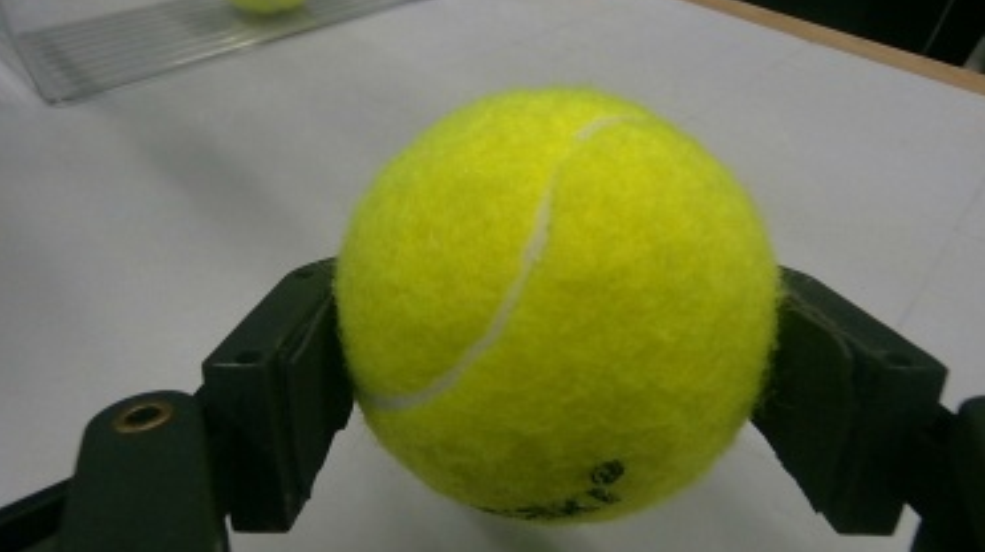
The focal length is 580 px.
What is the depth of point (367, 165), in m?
0.241
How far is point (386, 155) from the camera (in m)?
0.248
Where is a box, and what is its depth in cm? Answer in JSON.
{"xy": [91, 25], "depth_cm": 32.6}
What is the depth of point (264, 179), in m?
0.231
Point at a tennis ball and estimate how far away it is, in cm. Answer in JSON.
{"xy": [556, 272], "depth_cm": 5.5}
